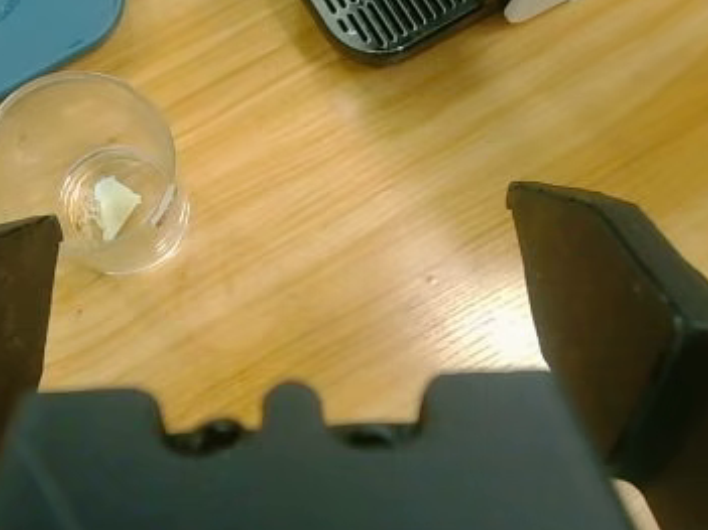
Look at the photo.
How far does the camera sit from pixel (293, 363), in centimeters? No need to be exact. Its depth is about 30 cm.
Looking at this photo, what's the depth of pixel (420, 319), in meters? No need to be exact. 0.31 m from the camera.
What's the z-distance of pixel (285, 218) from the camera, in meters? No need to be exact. Its depth is about 0.31 m.
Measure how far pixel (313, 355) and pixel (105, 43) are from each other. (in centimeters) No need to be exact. Roughly 20 cm.
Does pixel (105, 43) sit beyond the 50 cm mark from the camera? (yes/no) no
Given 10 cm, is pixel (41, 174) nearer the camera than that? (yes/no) no
